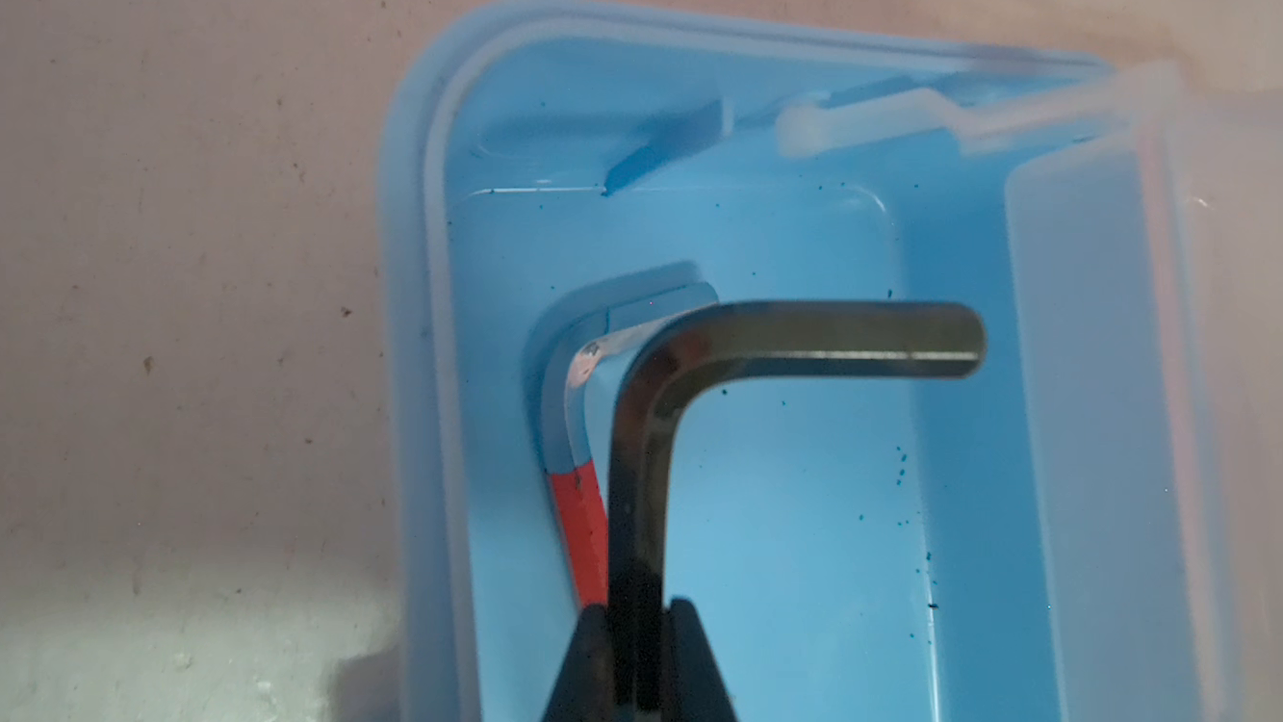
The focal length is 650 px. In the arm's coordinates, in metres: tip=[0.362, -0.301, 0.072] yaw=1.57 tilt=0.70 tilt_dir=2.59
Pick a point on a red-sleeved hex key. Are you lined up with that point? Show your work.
Red-sleeved hex key: pixel (584, 524)
Going straight down, the gripper lands at: (621, 650)
Gap right in the image ~ 0.013 m, after correcting for the viewing angle (in raw pixels, the point is left of the landing spot)
Gap up in the image ~ 0.005 m
Image right, in the arm's axes = (cos(yaw), sin(yaw)) = (cos(1.57), sin(1.57)) = (0.001, 1.000)
Image up, in the arm's axes = (-sin(yaw), cos(yaw)) = (-1.000, 0.001)
Move = gap right * image right + gap up * image up = 0.013 * (0.001, 1.000) + 0.005 * (-1.000, 0.001) = (-0.005, 0.013) m
Target = tip + move = (0.362, -0.301) + (-0.005, 0.013) = (0.357, -0.288) m
Length of the move = sqrt((-0.005)**2 + 0.013**2) = 0.014 m
Lined up (within 0.02 m)? 0.014 < 0.02, so yes
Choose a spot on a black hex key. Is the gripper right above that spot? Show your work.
Black hex key: pixel (808, 333)
Going straight down, the gripper lands at: (621, 650)
Gap right in the image ~ 0.013 m
Gap up in the image ~ 0.042 m
Image right, in the arm's axes = (cos(yaw), sin(yaw)) = (cos(1.57), sin(1.57)) = (0.001, 1.000)
Image up, in the arm's axes = (-sin(yaw), cos(yaw)) = (-1.000, 0.001)
Move = gap right * image right + gap up * image up = 0.013 * (0.001, 1.000) + 0.042 * (-1.000, 0.001) = (-0.042, 0.013) m
Target = tip + move = (0.362, -0.301) + (-0.042, 0.013) = (0.320, -0.288) m
Length of the move = sqrt((-0.042)**2 + 0.013**2) = 0.044 m
Lined up (within 0.02 m)? 0.044 >= 0.02, so no
